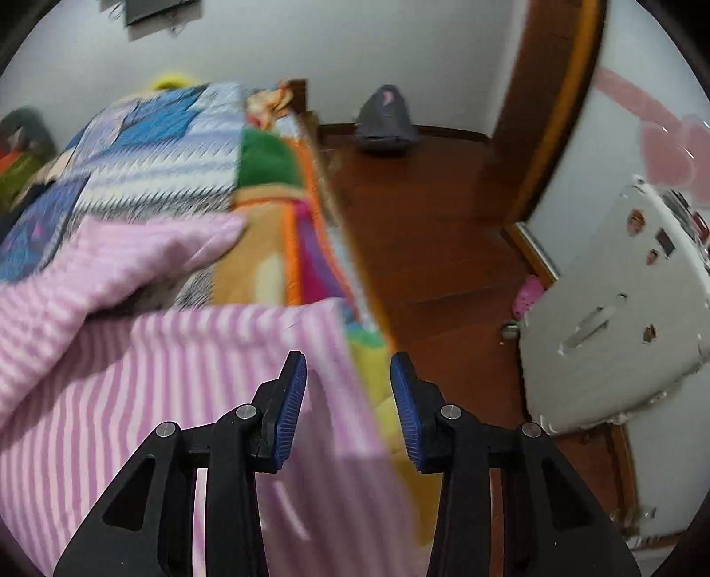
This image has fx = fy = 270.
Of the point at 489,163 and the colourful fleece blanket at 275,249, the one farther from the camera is the point at 489,163.
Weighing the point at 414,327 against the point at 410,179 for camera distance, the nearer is the point at 414,327.
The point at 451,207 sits forty-three inches from the camera.
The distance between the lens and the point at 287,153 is fourteen inches.
